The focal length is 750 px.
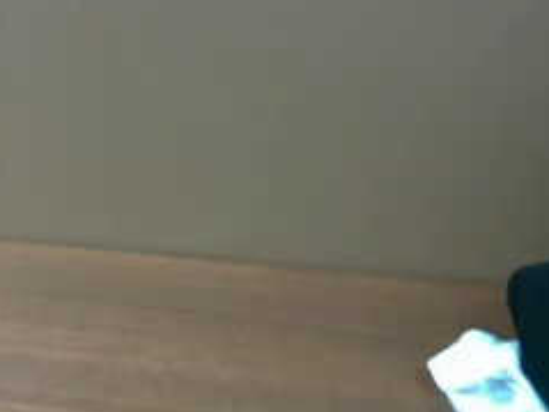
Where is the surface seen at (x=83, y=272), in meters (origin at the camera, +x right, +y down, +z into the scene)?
(-0.153, 0.054, 0.585)

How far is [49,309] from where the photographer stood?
52.2cm

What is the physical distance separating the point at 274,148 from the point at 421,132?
0.366ft

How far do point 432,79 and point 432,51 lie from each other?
0.020 m

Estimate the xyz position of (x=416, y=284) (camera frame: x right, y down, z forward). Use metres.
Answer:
(0.114, 0.065, 0.619)

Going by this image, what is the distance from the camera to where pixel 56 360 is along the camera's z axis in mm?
460

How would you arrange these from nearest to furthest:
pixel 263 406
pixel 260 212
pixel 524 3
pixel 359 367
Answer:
pixel 263 406 < pixel 359 367 < pixel 524 3 < pixel 260 212

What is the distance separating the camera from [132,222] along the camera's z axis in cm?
62.2

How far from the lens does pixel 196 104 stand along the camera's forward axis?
581 mm

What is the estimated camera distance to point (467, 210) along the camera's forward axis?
2.018ft

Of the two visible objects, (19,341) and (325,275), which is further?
(325,275)

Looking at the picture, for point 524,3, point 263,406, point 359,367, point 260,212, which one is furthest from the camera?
point 260,212

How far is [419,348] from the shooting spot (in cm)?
52.1

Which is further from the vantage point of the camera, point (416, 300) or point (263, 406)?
point (416, 300)

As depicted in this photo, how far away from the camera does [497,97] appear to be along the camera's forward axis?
57.8 cm

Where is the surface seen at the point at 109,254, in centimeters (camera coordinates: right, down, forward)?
(-14.1, 4.1, 62.3)

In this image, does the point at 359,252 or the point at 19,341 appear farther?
the point at 359,252

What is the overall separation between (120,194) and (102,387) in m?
0.213

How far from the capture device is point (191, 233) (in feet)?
2.056

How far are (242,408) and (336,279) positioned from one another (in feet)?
0.664

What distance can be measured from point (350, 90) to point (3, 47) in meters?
0.266

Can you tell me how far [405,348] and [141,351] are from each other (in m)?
0.181

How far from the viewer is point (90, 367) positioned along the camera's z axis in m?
0.456
